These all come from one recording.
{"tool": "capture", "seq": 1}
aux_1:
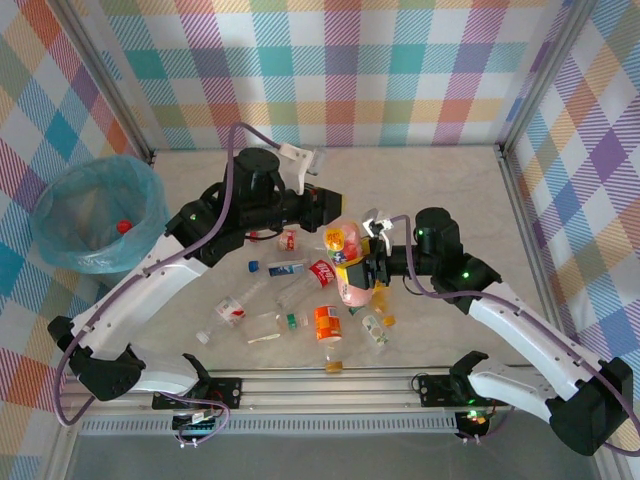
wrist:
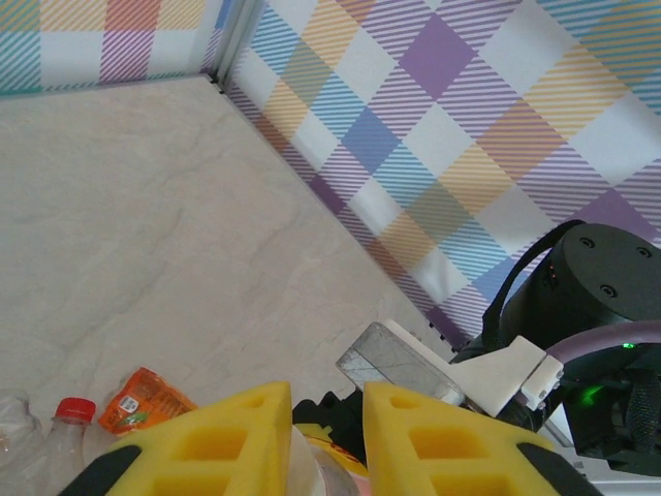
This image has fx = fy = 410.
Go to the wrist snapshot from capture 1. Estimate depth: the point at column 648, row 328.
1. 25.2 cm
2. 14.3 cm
2
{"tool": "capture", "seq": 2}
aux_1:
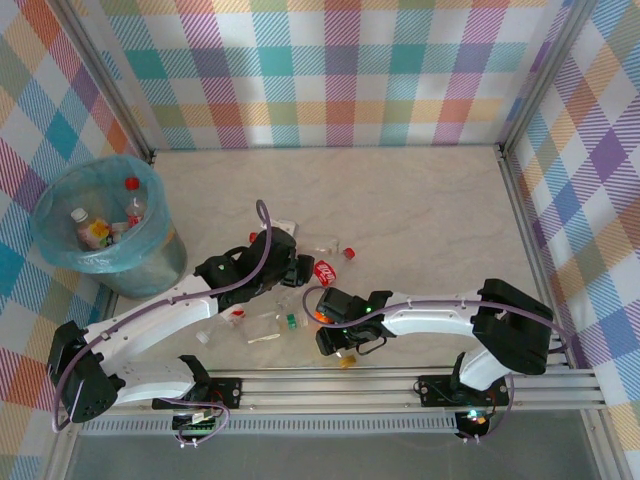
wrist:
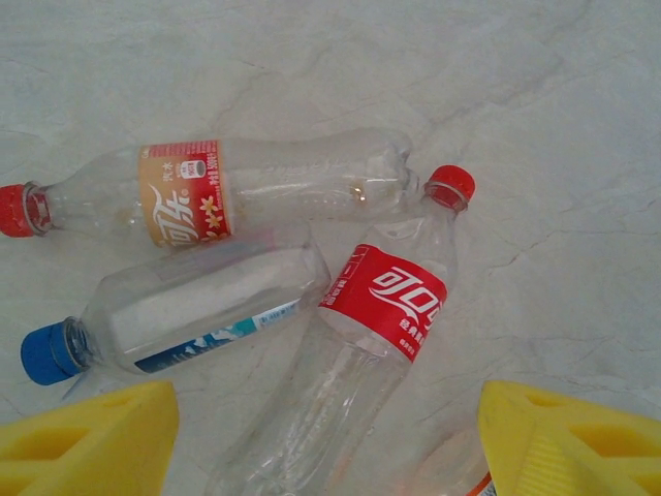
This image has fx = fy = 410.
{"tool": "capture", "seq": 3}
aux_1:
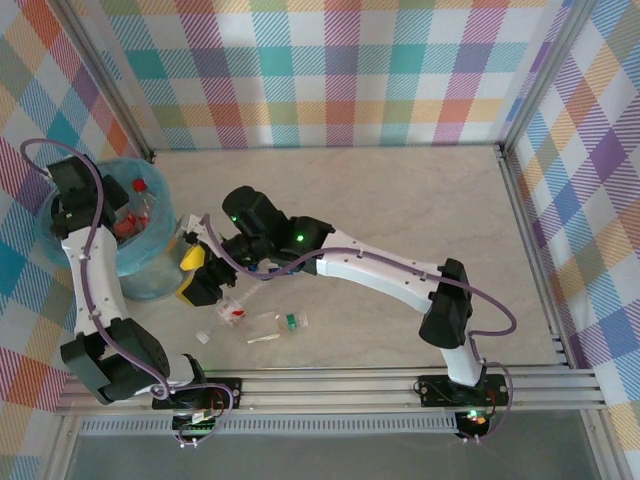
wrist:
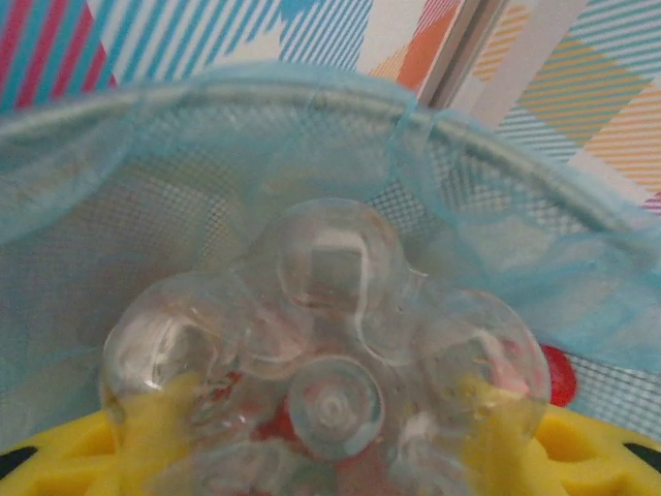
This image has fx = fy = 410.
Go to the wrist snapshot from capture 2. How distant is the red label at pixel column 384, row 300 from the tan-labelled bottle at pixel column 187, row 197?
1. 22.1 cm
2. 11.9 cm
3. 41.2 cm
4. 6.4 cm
2
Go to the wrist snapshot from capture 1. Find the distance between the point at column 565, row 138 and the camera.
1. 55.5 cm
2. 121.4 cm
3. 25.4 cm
1
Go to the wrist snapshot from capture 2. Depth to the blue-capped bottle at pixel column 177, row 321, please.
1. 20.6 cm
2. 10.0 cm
1
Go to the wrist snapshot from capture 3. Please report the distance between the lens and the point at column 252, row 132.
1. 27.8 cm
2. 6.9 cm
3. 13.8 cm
3
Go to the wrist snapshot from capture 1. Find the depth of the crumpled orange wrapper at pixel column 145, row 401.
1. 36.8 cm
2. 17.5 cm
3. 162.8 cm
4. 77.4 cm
1
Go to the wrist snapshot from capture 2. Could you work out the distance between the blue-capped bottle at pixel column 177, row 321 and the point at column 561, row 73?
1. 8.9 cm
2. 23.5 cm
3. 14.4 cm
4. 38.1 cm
4
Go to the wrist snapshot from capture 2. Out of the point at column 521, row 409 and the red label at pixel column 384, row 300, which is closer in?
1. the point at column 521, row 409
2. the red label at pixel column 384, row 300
1
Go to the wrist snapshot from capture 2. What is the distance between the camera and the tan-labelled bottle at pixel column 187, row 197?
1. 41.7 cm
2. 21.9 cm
2
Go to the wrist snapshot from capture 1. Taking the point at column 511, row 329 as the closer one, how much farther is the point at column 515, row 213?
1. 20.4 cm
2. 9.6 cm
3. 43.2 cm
3
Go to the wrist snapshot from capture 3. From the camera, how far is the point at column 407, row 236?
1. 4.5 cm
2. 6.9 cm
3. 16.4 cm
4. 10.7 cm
3
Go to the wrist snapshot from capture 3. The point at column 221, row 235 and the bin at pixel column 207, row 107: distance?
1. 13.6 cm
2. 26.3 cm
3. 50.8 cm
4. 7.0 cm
4
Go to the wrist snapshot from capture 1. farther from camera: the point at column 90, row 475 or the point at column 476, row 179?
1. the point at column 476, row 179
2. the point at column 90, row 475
1
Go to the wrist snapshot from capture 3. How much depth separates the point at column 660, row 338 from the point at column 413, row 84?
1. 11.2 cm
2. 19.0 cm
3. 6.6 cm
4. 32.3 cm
4
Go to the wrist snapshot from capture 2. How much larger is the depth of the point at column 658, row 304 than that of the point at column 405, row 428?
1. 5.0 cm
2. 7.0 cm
1
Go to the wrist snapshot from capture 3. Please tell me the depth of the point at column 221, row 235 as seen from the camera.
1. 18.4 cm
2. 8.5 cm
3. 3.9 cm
1
